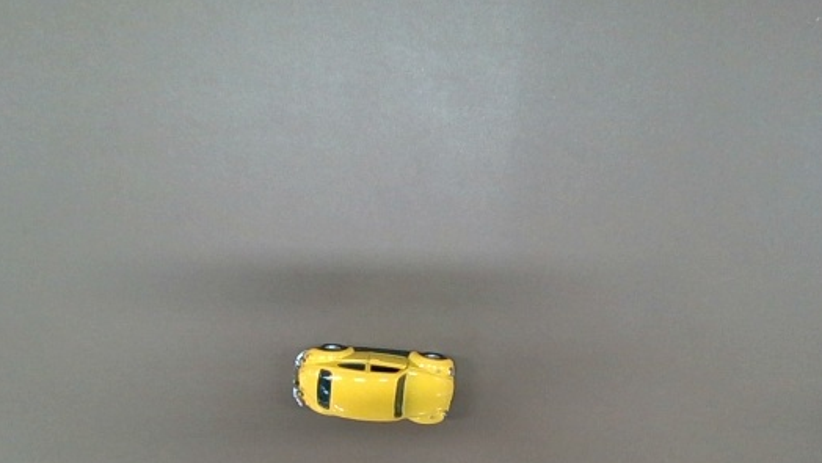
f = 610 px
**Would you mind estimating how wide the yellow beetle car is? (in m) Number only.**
0.047

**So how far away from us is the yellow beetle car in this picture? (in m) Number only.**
0.391

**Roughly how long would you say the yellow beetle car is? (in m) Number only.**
0.105

